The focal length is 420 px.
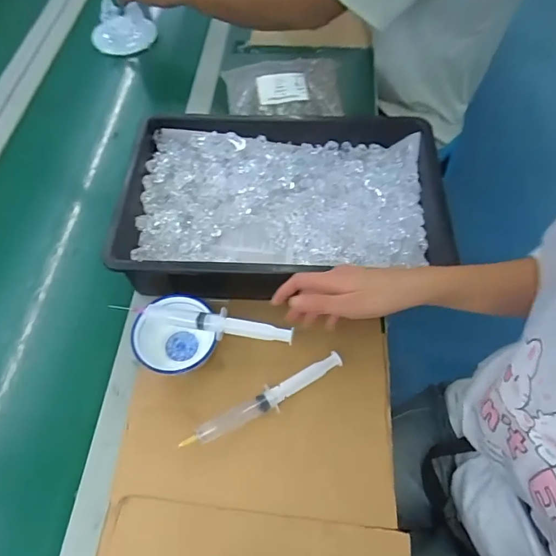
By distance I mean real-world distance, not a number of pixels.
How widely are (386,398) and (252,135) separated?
0.407 meters

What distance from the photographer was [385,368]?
49.8 cm

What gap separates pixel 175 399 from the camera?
466 millimetres

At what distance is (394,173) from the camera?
0.591m

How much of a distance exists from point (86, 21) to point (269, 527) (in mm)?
1005

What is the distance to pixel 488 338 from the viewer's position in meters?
0.605

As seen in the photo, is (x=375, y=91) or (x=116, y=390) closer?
(x=116, y=390)

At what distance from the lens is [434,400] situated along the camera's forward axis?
587 mm

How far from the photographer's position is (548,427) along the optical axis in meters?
0.299

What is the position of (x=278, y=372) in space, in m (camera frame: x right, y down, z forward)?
(0.001, 0.113, 0.492)

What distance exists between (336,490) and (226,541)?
0.125 meters

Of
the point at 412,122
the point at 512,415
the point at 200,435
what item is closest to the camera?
the point at 512,415

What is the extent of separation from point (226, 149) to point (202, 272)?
22.9cm

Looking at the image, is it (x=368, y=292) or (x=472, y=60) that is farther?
(x=472, y=60)

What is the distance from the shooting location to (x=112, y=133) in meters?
0.744

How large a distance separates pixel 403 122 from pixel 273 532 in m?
0.541

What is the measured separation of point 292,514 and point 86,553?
21.6 cm

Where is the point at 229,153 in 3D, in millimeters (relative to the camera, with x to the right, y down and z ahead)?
(-71, -179, 615)

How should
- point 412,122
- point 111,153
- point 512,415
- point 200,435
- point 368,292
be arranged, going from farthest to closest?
point 111,153 → point 412,122 → point 200,435 → point 368,292 → point 512,415

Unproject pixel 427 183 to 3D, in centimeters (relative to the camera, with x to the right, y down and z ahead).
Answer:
(20.7, -12.9, 60.2)

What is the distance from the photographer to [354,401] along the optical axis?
48.6cm

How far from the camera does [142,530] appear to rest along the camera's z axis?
402 millimetres

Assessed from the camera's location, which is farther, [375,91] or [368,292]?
[375,91]
